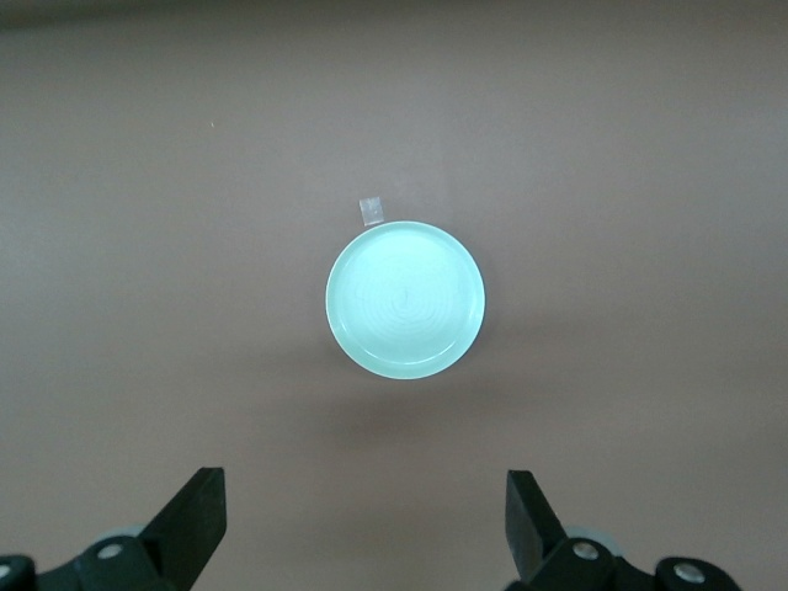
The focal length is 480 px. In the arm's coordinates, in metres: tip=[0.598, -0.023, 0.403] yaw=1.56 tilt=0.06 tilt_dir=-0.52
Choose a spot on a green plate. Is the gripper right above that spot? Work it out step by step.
Green plate: at (406, 288)
Spot straight below the gripper: (398, 306)
Offset right in the picture ~ 0.010 m
Offset up in the picture ~ 0.020 m
Picture right, in the arm's axes = (cos(yaw), sin(yaw)) = (cos(1.56), sin(1.56)) = (0.011, 1.000)
Picture up, in the arm's axes = (-sin(yaw), cos(yaw)) = (-1.000, 0.011)
Move = offset right * picture right + offset up * picture up = 0.010 * (0.011, 1.000) + 0.020 * (-1.000, 0.011) = (-0.020, 0.010) m
Goal = tip + move = (0.598, -0.023) + (-0.020, 0.010) = (0.578, -0.013) m
Distance to move = sqrt((-0.020)**2 + 0.010**2) = 0.022 m
Lined up (within 0.02 m)? 0.022 >= 0.02, so no
